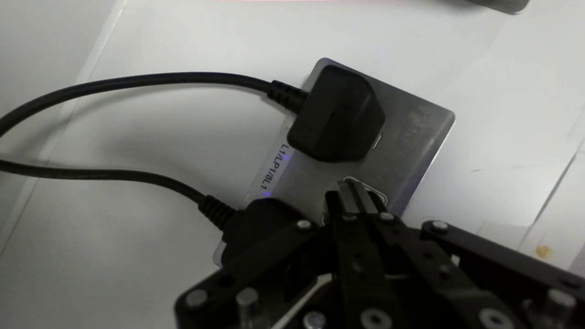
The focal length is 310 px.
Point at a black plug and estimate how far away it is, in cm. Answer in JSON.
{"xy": [340, 120], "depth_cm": 16.0}
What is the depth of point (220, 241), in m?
0.202
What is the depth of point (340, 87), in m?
0.162
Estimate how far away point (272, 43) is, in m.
0.203
